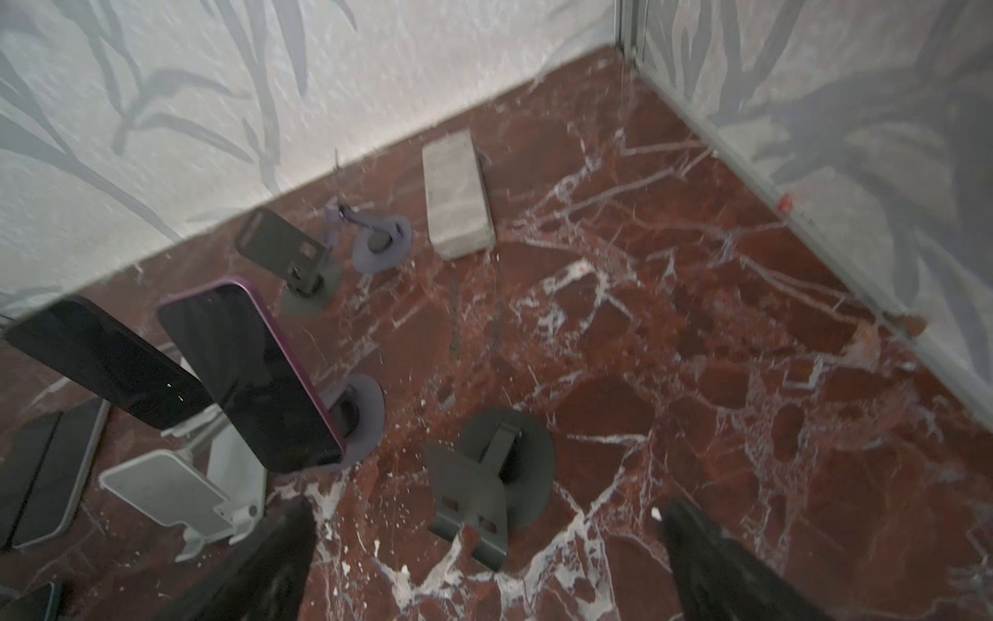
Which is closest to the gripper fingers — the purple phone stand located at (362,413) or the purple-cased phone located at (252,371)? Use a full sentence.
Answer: From the fingertips, the nearer of the purple phone stand and the purple-cased phone located at (252,371) is the purple-cased phone.
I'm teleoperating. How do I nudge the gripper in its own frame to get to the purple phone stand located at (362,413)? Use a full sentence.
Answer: The fingertips will meet the purple phone stand located at (362,413) after a gripper-frame move of 0.119 m left, 0.140 m down and 0.194 m forward.
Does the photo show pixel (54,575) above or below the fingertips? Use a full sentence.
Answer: Pixel (54,575) appears below the fingertips in the photo.
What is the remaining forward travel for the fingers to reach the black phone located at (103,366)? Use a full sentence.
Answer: Along the tool axis, the black phone located at (103,366) sits beyond the tool tip by 0.199 m.
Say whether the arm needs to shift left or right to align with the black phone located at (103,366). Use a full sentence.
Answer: From the hand's current position, the black phone located at (103,366) is to the left.
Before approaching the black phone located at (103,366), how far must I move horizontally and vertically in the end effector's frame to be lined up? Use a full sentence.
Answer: The sideways and vertical offset from the gripper's axis to the black phone located at (103,366) is 0.352 m left and 0.095 m down.
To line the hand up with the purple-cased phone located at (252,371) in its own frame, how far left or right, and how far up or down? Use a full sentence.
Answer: The in-plane displacement from the gripper axis to the purple-cased phone located at (252,371) amounts to 0.162 m left and 0.052 m down.
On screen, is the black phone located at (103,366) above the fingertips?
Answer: Yes.
